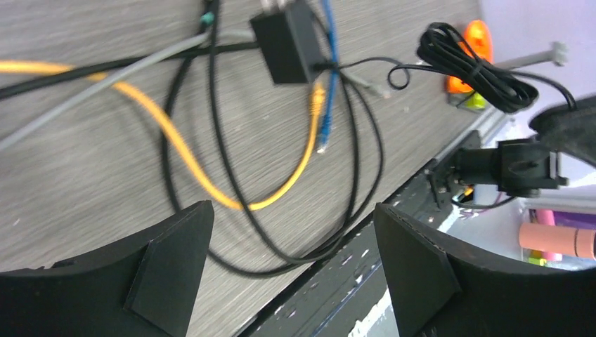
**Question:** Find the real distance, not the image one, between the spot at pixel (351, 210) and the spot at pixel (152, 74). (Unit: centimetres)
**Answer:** Estimated: 26.4 cm.

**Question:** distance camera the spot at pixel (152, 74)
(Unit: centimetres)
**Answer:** I'd say 24.6 cm.

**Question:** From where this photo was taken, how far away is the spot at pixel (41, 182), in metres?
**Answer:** 0.204 m or so.

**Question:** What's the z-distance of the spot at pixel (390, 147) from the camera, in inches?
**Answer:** 17.3 in.

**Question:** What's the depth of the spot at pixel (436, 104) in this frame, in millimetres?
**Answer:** 517 mm or so.

